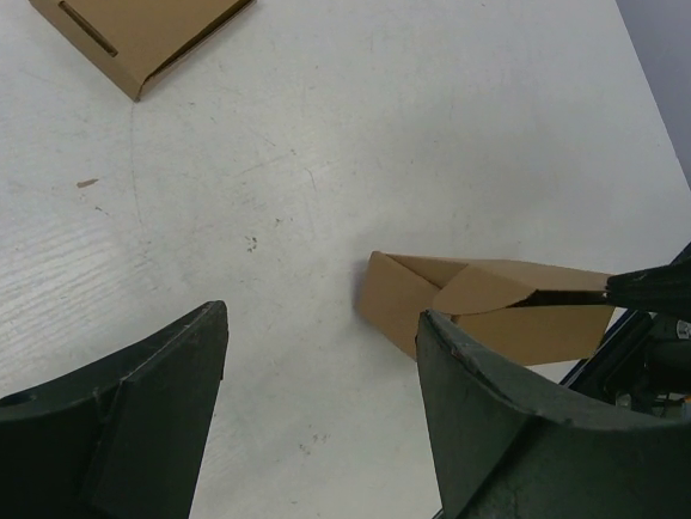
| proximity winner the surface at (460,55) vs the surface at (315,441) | The surface at (315,441) |
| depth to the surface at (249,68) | 355 millimeters |
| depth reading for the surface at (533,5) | 548 millimeters |
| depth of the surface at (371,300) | 350 millimeters |
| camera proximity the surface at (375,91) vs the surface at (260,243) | The surface at (260,243) |
